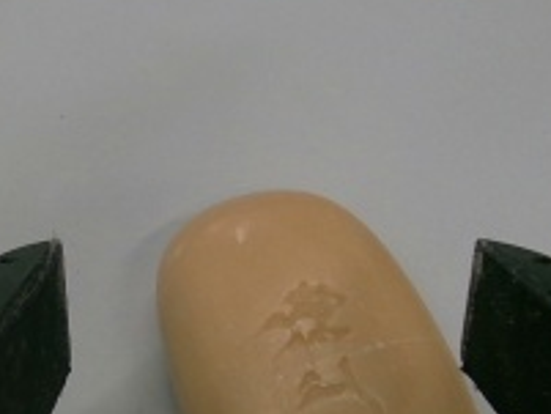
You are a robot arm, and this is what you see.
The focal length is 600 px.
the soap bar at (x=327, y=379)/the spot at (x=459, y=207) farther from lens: The spot at (x=459, y=207).
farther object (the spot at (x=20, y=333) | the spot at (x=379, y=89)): The spot at (x=379, y=89).
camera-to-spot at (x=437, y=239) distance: 166 mm.
